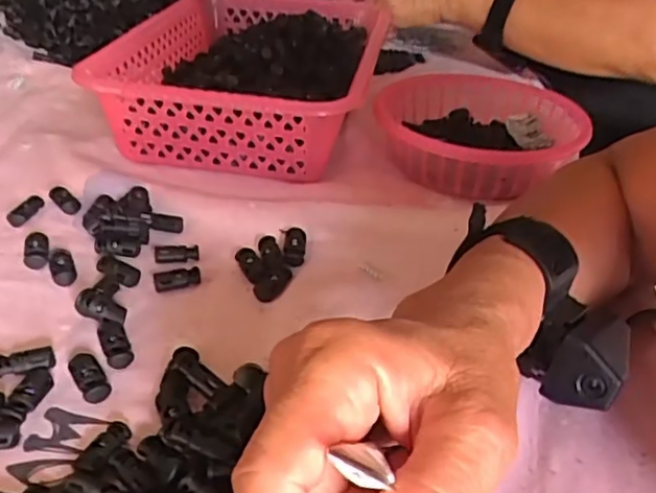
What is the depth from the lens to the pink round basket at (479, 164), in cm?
56.0
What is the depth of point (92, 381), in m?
0.31
